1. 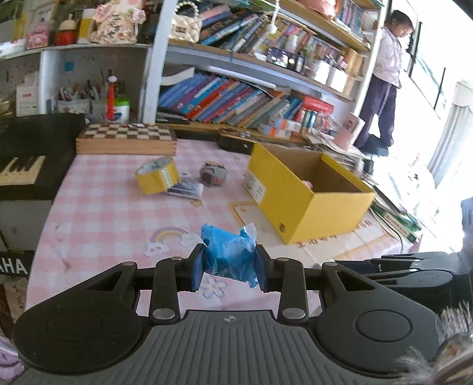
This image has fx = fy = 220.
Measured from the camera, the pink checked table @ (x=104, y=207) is thirty-six centimetres away.
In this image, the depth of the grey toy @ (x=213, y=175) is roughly forty-nine centimetres.
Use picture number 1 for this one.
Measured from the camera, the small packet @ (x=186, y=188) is forty-three centimetres away.
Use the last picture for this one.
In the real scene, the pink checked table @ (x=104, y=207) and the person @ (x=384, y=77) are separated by one hundred fifty-seven centimetres, point to point.
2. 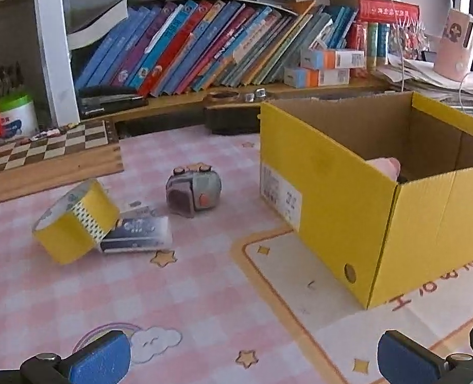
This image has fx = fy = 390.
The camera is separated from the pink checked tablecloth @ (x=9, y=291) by thirty-two centimetres.
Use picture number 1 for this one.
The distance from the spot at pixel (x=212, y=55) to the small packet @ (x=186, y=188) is fifty-seven centimetres.
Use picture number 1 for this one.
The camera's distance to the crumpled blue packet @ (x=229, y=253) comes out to thirteen centimetres.
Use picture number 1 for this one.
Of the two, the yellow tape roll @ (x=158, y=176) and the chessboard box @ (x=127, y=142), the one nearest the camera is the yellow tape roll.
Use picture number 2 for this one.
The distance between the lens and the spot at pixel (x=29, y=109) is sixty-five centimetres.
